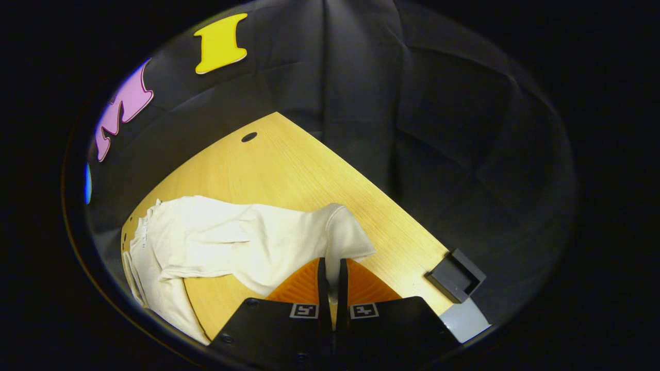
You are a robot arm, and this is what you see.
Estimate the camera's range to the surface at column 266, row 88.
Answer: Roughly 478 millimeters from the viewpoint.
So how far away from us is the surface at column 366, row 241 in this picture?
Answer: Looks like 157 millimeters.
depth from camera for the surface at column 197, row 201
Answer: Approximately 236 millimeters.
What's farther from the viewpoint: the surface at column 409, row 182 or the surface at column 341, row 187?
Answer: I'd go with the surface at column 409, row 182.
Can you see whether the surface at column 194, row 237 or the surface at column 225, row 169 is farther from the camera?
Answer: I think the surface at column 225, row 169.
Roughly how far is the surface at column 197, row 201 from the surface at column 194, row 237 in the actual scene?
Answer: Somewhere around 86 millimeters.
What is the distance between the surface at column 409, row 182 and the surface at column 225, row 169, measured point to point?
Answer: My estimate is 612 millimeters.
